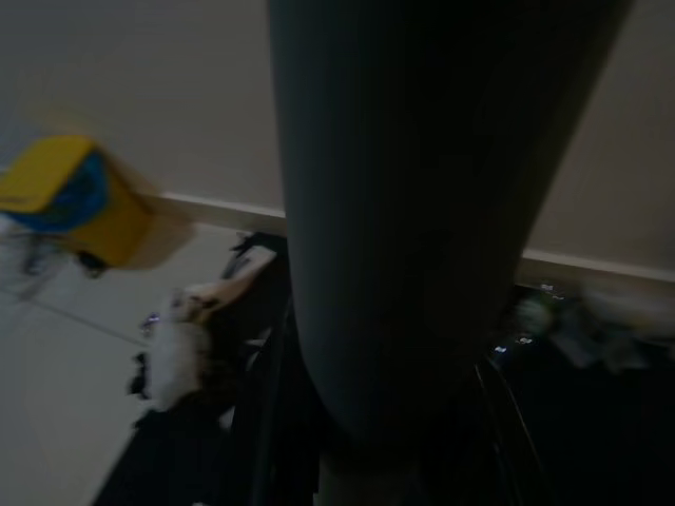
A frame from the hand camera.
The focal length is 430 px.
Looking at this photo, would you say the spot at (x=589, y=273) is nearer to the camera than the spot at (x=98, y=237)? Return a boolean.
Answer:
True
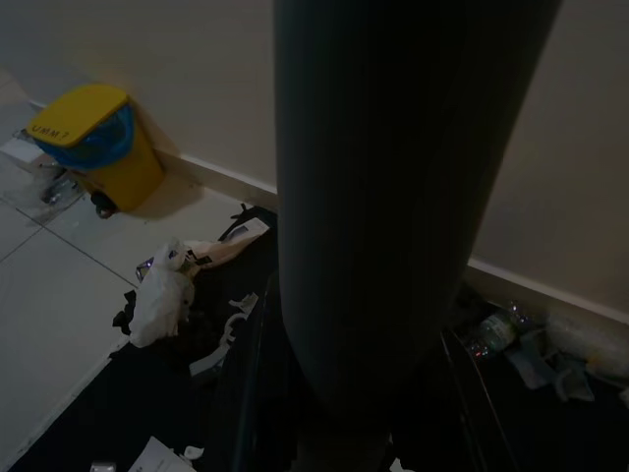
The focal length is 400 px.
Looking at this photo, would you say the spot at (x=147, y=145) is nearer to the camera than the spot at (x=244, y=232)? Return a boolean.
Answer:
False
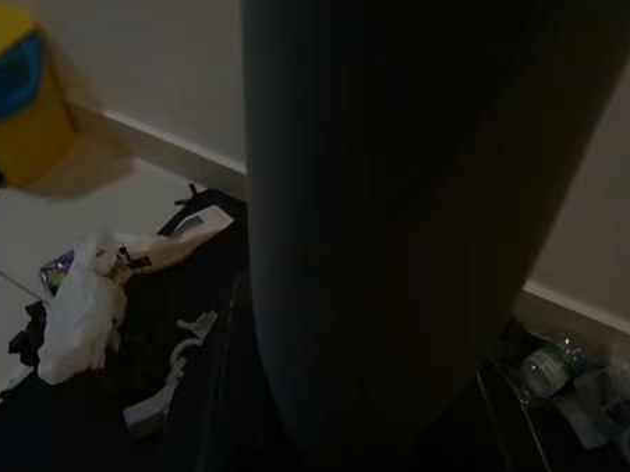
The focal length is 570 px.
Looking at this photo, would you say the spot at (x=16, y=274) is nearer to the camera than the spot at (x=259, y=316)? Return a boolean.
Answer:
False
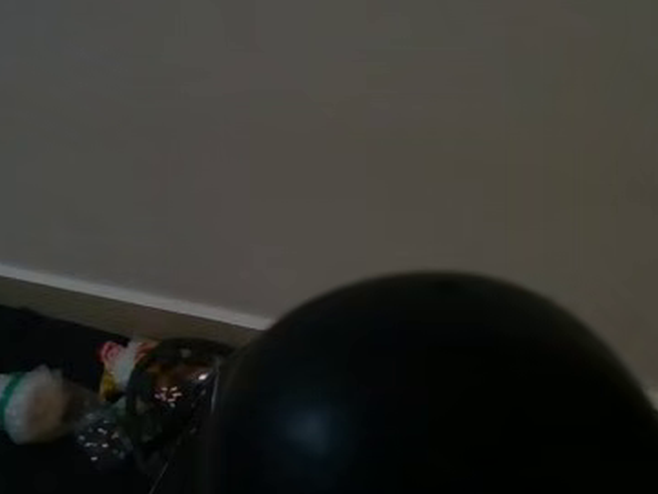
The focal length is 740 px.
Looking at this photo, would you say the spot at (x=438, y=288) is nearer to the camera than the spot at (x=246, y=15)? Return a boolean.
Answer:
True
